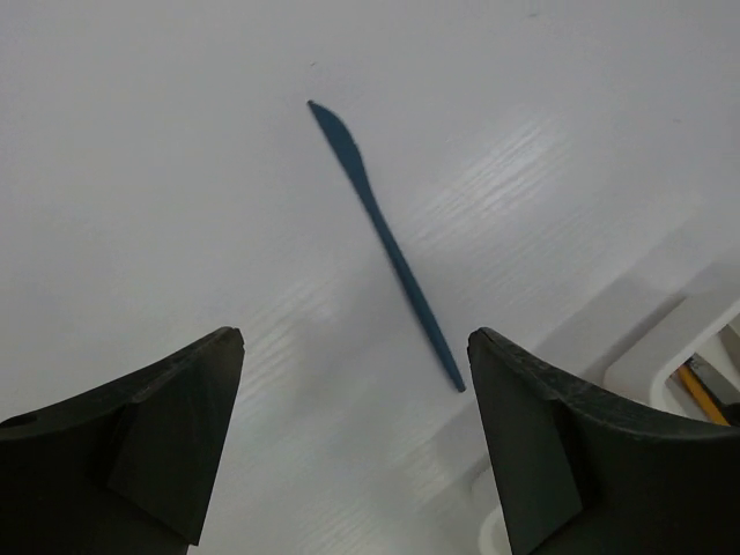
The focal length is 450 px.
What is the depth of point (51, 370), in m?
0.253
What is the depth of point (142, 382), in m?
0.096
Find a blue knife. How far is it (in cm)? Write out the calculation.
Pixel: (387, 237)
Edge pixels: (323, 106), (465, 387)
Span in the image = √((465 − 323)² + (387 − 106)²) = 315 px
Actual span ≈ 18.1 cm
Distance = focal length × actual span ÷ span in the image = 450 × 18.1 ÷ 315 = 25.9 cm
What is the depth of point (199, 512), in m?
0.112
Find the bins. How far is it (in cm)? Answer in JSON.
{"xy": [694, 348], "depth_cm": 20.0}
